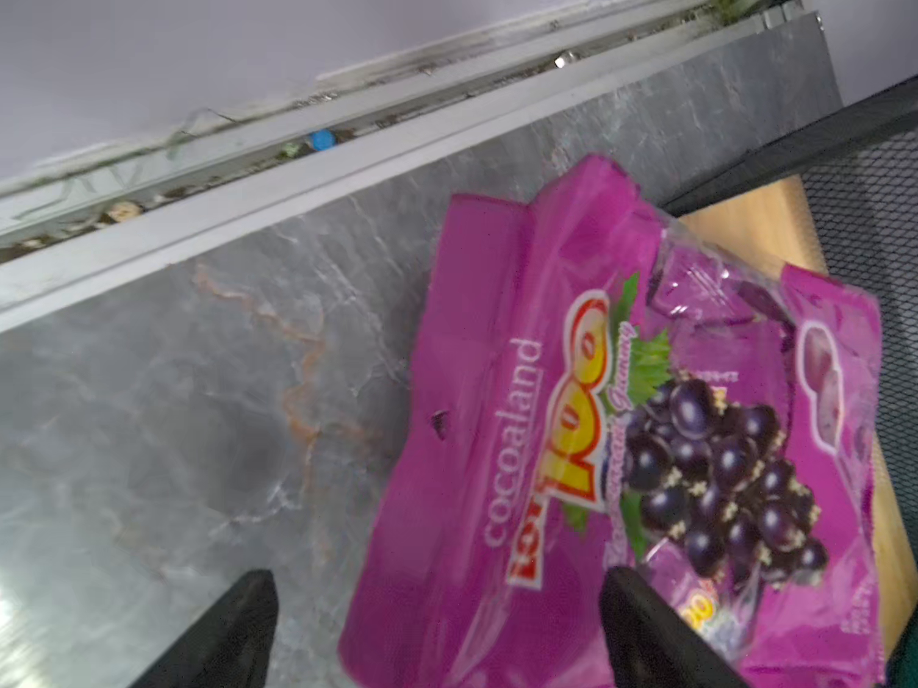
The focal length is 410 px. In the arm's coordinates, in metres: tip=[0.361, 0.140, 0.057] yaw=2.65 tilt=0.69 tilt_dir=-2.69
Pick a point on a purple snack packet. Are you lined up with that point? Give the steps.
Purple snack packet: pixel (551, 486)
Going straight down, the gripper lands at: (425, 599)
Error right in the picture ≈ 0.028 m
Error up in the picture ≈ 0.023 m
Picture right, in the arm's axes = (cos(yaw), sin(yaw)) = (cos(2.65), sin(2.65)) = (-0.882, 0.472)
Picture up, in the arm's axes = (-sin(yaw), cos(yaw)) = (-0.472, -0.882)
Move = error right × picture right + error up × picture up = 0.028 × (-0.882, 0.472) + 0.023 × (-0.472, -0.882) = (-0.036, -0.007) m
New position = tip + move = (0.361, 0.140) + (-0.036, -0.007) = (0.325, 0.133) m
Distance to move = √((-0.036)² + (-0.007)²) = 0.037 m
Lined up (within 0.02 m)? 0.037 ≥ 0.02, so no
